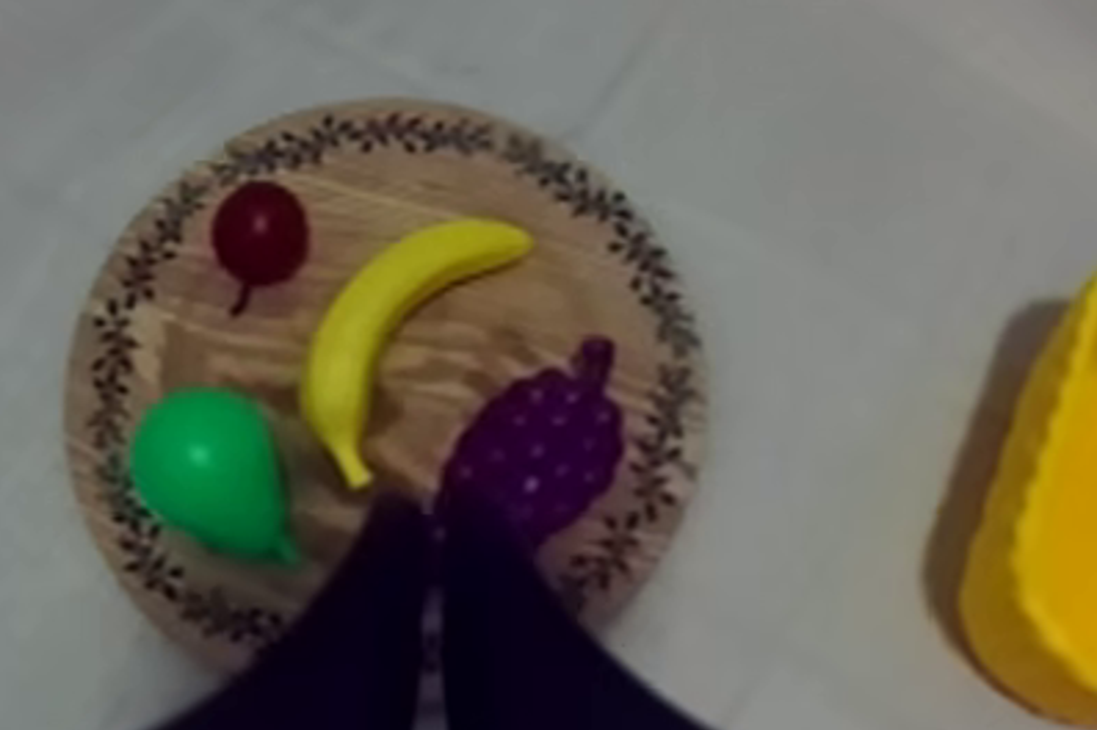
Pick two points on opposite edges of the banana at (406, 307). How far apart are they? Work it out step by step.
Real size: about 12.6 cm
Edges: (317, 440), (468, 218)
Apparent size = sqrt((468 - 317)^2 + (440 - 218)^2) = 268 px
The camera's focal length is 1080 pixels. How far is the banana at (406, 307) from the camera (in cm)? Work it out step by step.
Depth = focal length * real size / apparent size = 1080 * 12.6 / 268 = 50.8 cm
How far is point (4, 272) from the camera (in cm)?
53.0
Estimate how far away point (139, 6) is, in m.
0.598
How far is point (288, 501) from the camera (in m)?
0.487
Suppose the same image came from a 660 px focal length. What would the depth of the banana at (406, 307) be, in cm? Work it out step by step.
Depth = focal length * real size / apparent size = 660 * 12.6 / 268 = 31.0 cm
